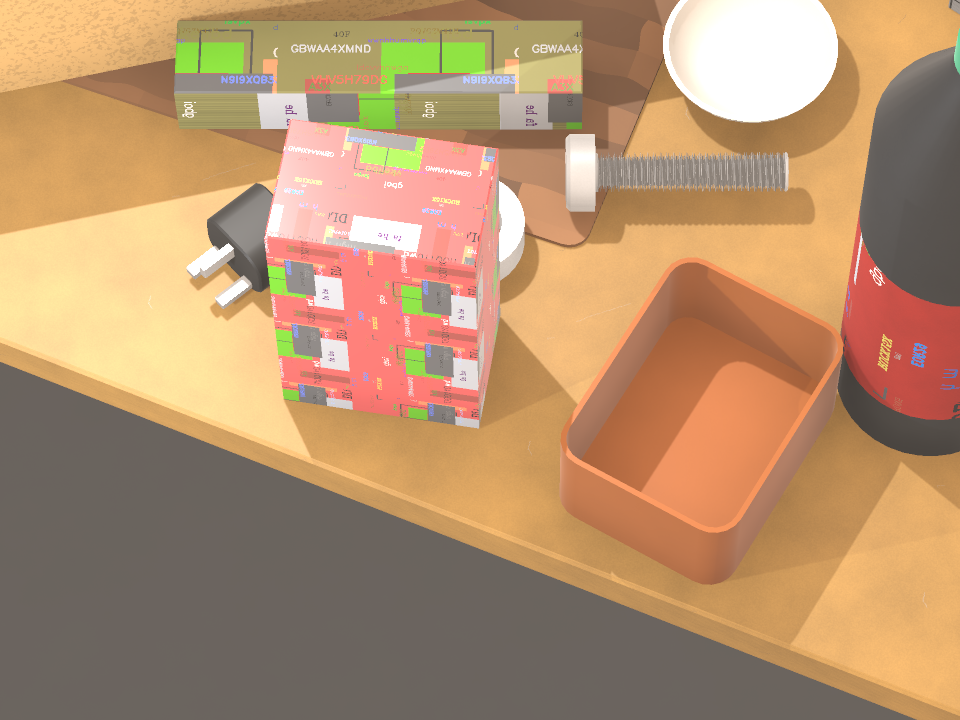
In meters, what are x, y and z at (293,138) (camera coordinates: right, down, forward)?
(-0.084, -0.100, 1.807)

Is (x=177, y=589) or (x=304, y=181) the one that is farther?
(x=177, y=589)

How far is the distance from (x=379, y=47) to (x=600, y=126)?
11.8cm

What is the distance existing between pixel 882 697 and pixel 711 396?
0.553ft

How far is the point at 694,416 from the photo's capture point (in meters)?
1.923

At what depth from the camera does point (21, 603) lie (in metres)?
2.884

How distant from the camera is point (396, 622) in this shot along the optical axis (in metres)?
2.874

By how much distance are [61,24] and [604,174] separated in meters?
0.277

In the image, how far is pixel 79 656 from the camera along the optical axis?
286.5 centimetres

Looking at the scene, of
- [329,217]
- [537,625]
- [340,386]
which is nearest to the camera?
[329,217]

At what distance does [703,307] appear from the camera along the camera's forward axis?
6.341 ft

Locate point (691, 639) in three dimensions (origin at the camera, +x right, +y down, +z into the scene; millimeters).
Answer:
(152, 200, 2866)

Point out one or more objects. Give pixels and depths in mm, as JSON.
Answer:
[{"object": "bolt", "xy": [663, 172], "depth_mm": 1955}, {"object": "bowl", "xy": [750, 55], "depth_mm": 2012}]

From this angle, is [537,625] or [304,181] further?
[537,625]

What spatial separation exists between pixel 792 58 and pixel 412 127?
195mm

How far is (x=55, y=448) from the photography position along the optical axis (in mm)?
2939

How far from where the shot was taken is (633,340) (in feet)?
6.206

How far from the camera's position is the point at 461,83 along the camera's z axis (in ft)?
6.447
